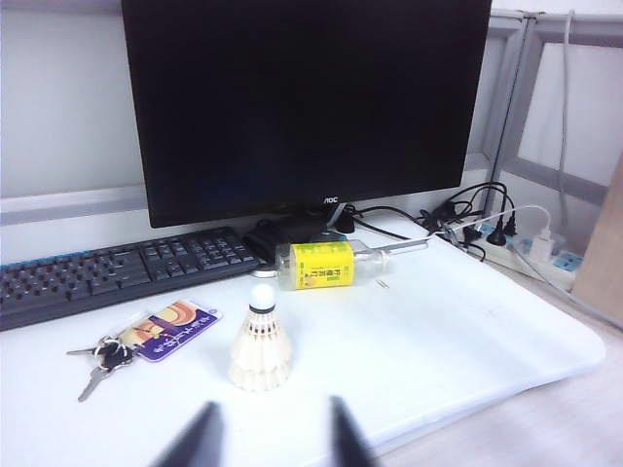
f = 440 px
true distance the black keyboard at pixel (118, 273) to the power strip at pixel (526, 244): 27.4 inches
distance between the point at (160, 420) and the tag at pixel (173, 329): 5.1 inches
the point at (449, 377) / the point at (384, 109) distance: 15.8 inches
depth to the power strip at pixel (526, 244): 32.6 inches
distance camera to the tag at pixel (173, 329): 20.8 inches
